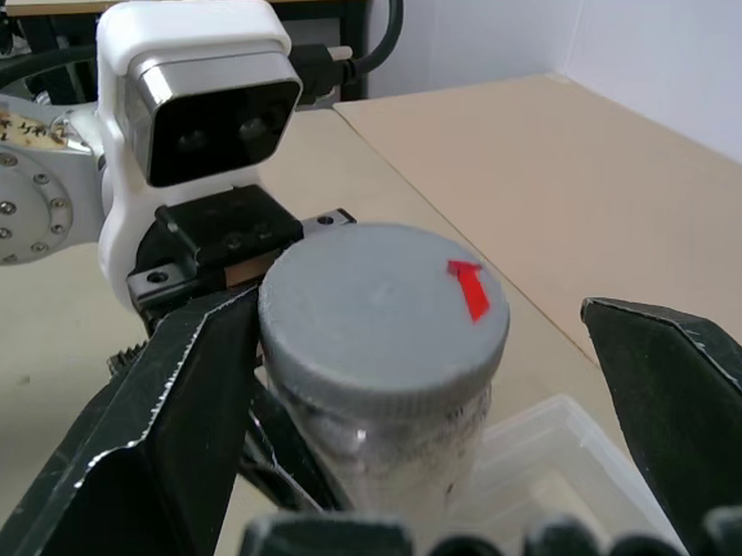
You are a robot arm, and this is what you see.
[request] What gripper opening do I need for the lid?
[reply] 4.6 cm
